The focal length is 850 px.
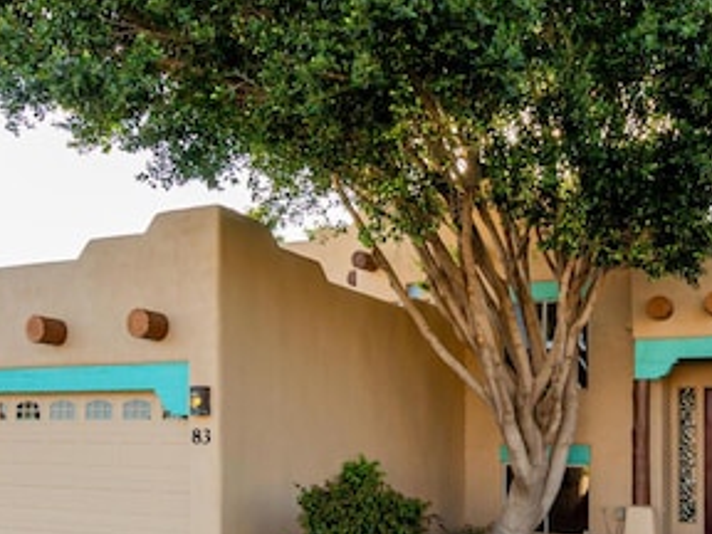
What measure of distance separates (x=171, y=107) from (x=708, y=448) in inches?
330

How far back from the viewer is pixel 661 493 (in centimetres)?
1137

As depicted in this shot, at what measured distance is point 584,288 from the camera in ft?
33.5

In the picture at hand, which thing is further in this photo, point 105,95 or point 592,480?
point 592,480

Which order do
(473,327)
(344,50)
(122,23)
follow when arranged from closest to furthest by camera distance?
(344,50) < (122,23) < (473,327)

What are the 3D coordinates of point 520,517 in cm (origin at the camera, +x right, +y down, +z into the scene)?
(210, 322, 1052)

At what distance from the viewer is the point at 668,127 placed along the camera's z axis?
25.1 feet

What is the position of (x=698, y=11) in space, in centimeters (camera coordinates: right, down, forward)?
(275, -206, 667)

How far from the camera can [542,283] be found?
1274 centimetres

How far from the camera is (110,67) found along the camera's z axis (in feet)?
25.9

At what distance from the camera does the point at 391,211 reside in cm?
966

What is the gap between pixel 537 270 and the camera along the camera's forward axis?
507 inches

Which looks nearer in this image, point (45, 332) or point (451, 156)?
point (451, 156)

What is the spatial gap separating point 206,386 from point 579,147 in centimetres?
492

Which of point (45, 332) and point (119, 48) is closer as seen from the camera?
point (119, 48)

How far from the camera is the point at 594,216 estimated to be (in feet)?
27.2

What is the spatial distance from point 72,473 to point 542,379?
19.6 ft

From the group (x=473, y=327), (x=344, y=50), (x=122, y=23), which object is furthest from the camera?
(x=473, y=327)

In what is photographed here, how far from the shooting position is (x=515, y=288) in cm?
1046

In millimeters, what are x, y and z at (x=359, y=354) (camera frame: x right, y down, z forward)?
(84, 1249, 12099)

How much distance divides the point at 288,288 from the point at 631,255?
436 centimetres

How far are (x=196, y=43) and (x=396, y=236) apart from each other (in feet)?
9.73

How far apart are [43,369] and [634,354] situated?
307 inches
